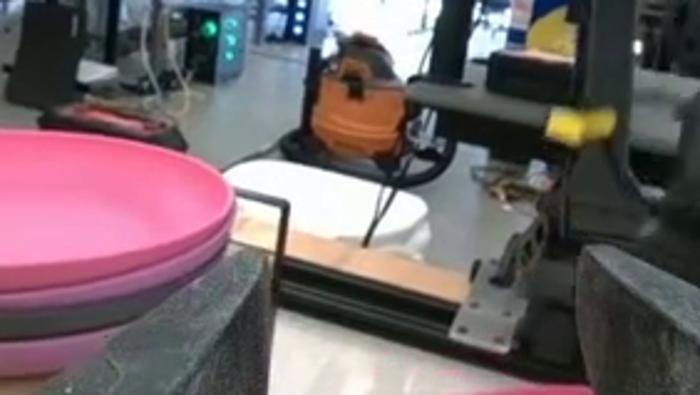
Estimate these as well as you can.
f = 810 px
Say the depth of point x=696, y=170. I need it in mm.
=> approx. 411 millimeters
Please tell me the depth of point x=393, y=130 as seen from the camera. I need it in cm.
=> approx. 347.5 centimeters
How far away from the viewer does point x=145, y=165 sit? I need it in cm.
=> approx. 43.7 centimeters
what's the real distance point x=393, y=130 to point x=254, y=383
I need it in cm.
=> approx. 339.8 centimeters
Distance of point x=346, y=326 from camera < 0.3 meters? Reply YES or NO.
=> NO
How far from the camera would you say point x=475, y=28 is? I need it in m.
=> approx. 1.106 meters
